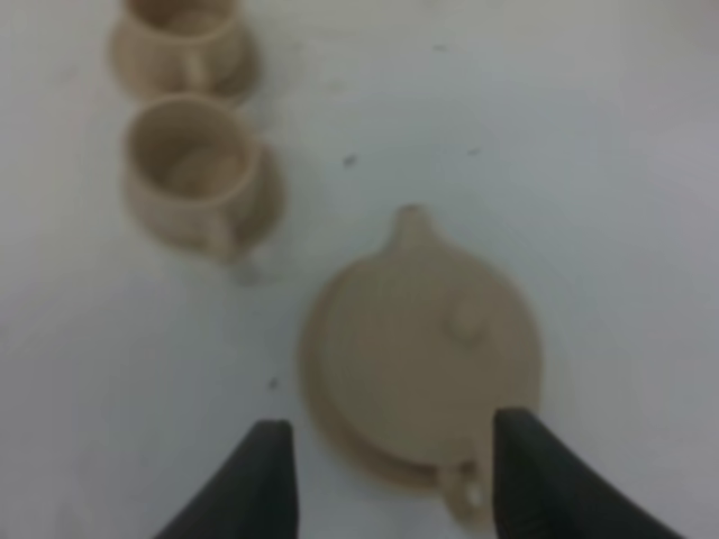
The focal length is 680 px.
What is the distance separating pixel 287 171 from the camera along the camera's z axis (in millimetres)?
341

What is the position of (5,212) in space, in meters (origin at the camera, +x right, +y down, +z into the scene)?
(-0.159, -0.026, 0.307)

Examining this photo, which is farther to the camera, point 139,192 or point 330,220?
point 330,220

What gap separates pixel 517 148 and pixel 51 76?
0.786ft

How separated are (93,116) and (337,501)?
0.213 m

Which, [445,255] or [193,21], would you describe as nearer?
[445,255]

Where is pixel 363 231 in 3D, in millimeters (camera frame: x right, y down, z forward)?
(0, -19, 336)

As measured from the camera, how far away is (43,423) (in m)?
0.276

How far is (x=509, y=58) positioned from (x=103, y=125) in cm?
22.4

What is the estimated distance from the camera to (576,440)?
31.5 centimetres

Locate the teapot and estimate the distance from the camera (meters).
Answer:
[421, 349], 0.238 meters

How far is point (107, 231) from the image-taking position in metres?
0.312

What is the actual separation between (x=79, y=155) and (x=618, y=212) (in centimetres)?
27.3

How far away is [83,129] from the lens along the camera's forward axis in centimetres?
32.9

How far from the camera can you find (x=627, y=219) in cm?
36.6

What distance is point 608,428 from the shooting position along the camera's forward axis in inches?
12.60

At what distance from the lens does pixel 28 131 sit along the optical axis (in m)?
0.324

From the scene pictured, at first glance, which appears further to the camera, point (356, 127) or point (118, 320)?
point (356, 127)
